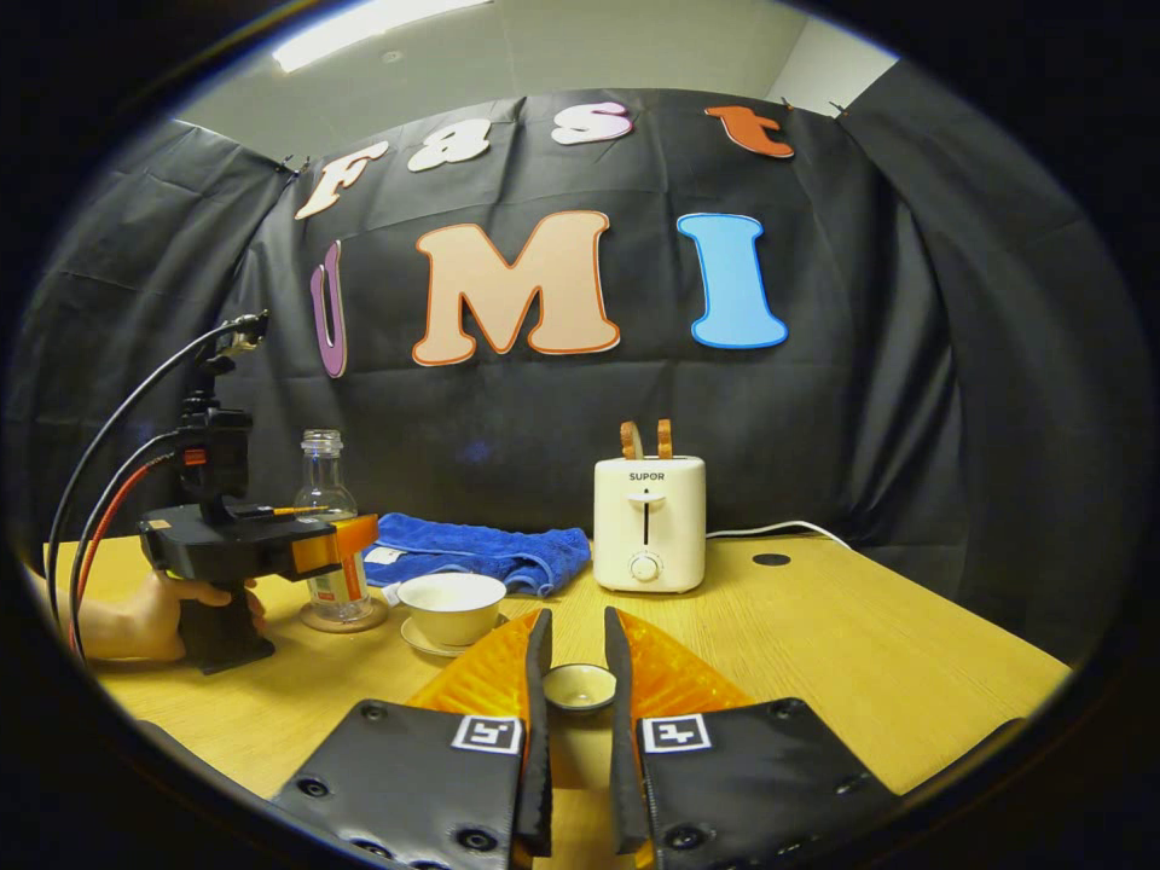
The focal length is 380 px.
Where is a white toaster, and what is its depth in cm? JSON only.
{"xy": [648, 491], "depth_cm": 40.6}
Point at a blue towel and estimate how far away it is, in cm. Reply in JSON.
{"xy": [529, 560], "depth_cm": 44.8}
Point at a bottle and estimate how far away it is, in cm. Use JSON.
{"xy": [320, 493], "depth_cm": 29.3}
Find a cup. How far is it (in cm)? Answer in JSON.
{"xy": [450, 599], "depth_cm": 30.1}
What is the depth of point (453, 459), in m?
0.70
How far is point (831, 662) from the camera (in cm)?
21.1
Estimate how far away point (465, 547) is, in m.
0.48
